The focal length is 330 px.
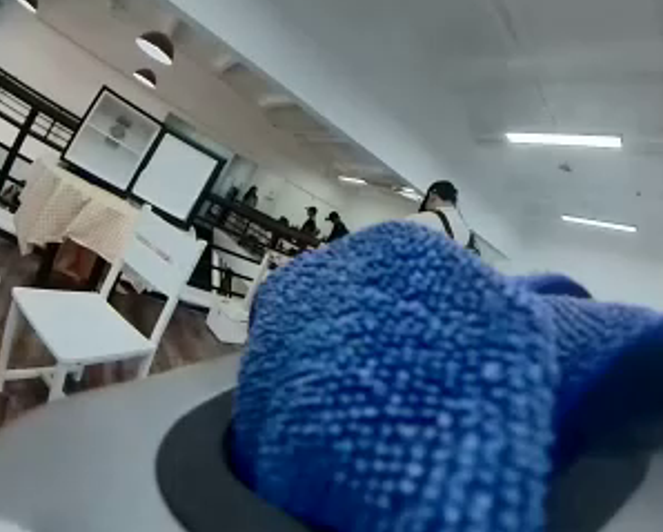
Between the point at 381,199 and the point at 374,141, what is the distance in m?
2.99

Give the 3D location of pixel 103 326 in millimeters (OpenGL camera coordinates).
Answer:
(-820, -250, -1181)

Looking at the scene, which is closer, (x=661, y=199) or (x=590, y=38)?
(x=590, y=38)

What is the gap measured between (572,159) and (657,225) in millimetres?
2177

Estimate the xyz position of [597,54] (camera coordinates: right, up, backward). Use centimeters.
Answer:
(249.8, 189.1, -210.1)

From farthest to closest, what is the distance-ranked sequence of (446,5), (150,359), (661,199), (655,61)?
(661,199), (446,5), (655,61), (150,359)

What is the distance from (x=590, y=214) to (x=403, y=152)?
370.2 centimetres

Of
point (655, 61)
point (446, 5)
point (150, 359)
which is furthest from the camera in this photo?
point (446, 5)

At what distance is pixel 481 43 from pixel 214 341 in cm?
386.5

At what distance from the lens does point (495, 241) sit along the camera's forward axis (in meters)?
5.60

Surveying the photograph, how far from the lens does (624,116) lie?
2581mm

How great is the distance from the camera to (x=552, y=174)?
14.245ft

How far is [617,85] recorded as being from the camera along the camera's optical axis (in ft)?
7.52

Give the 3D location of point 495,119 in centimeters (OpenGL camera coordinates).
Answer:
(227.2, 199.5, -399.2)

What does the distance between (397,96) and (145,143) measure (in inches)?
114.20

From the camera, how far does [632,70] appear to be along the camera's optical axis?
6.545ft

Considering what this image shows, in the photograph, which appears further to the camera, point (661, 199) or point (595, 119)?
point (661, 199)

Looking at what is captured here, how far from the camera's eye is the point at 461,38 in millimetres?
2938

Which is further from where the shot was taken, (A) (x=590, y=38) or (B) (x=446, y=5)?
(B) (x=446, y=5)

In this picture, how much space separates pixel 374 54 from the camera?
10.622ft

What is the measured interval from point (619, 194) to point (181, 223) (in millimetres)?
5517

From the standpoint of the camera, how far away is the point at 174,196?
1.83 m

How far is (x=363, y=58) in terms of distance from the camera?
318.8cm
